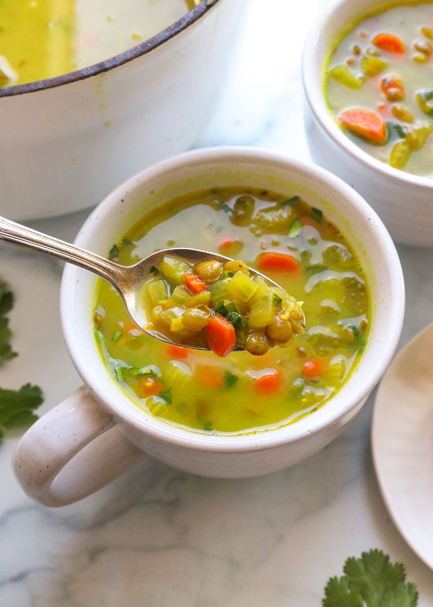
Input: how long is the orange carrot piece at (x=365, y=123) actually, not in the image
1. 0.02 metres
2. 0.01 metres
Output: 1.
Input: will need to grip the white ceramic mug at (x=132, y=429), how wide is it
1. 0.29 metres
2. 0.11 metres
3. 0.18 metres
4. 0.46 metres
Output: 2.
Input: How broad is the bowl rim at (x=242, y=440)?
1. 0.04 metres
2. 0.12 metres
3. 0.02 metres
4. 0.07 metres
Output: 2.
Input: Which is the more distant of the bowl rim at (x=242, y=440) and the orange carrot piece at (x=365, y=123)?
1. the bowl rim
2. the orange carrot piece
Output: 2.
